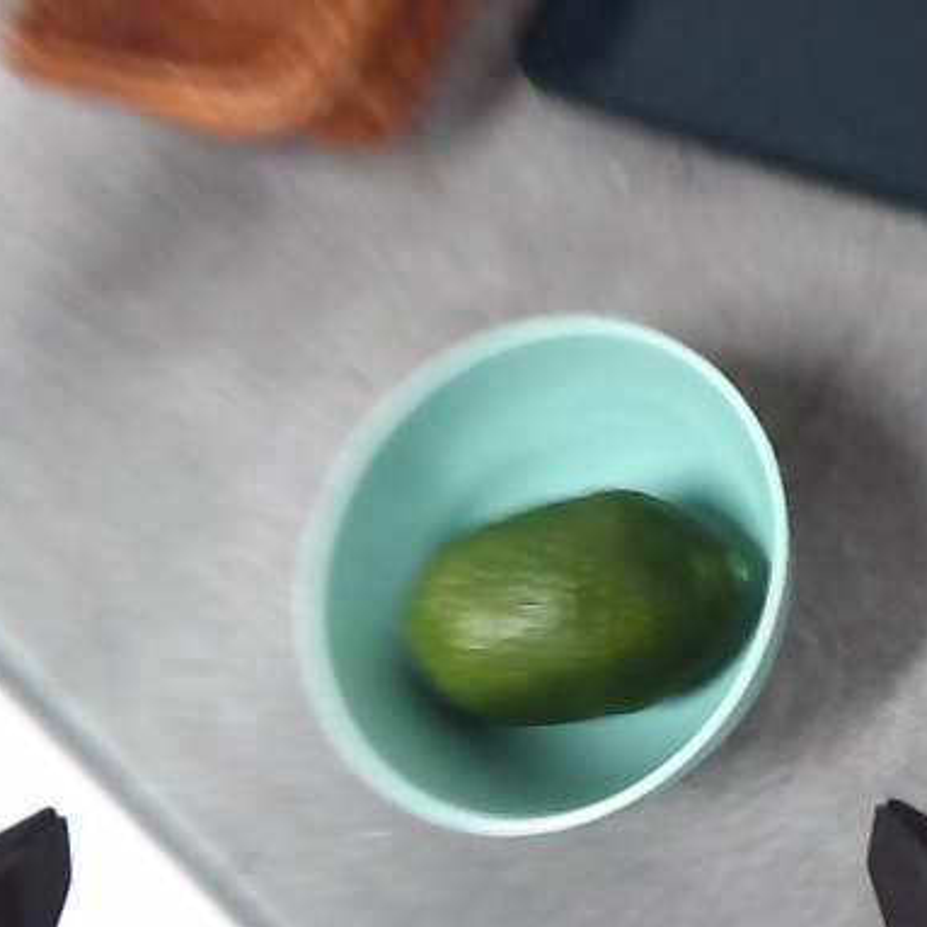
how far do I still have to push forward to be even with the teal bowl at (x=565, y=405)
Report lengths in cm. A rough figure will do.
17 centimeters.
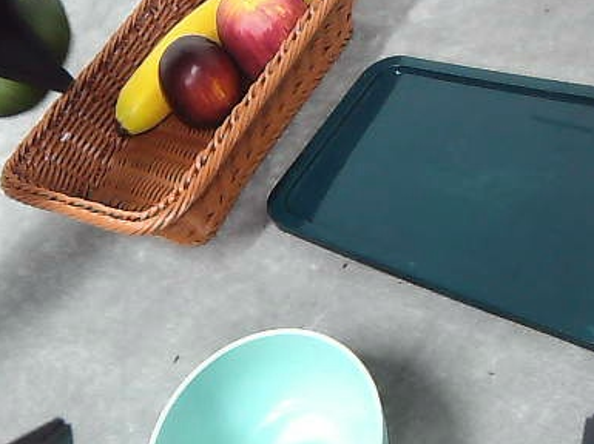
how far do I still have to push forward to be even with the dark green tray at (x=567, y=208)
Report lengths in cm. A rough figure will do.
27 centimeters.
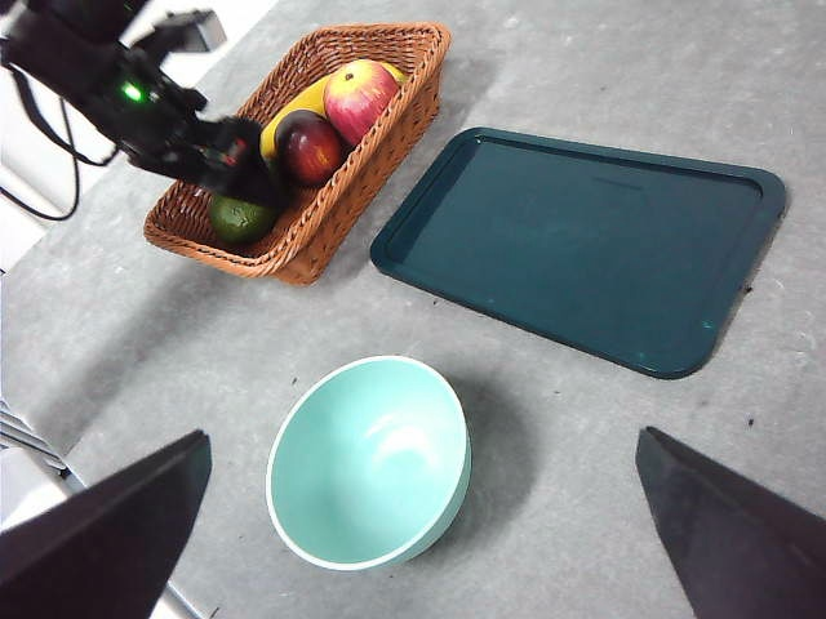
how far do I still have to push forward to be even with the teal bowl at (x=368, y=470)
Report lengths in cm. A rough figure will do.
20 centimeters.
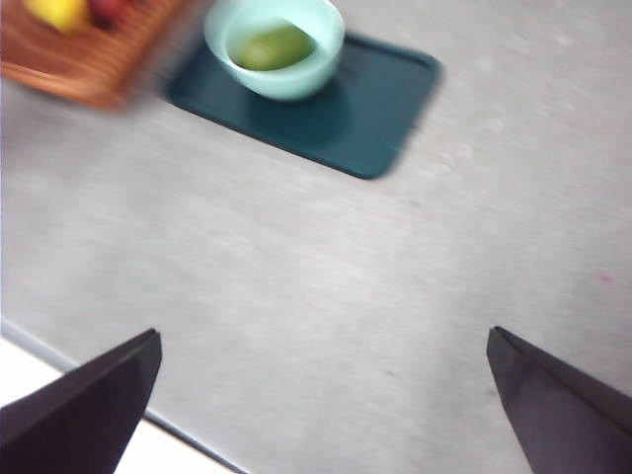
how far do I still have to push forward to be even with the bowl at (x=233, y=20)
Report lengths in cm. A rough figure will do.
39 centimeters.
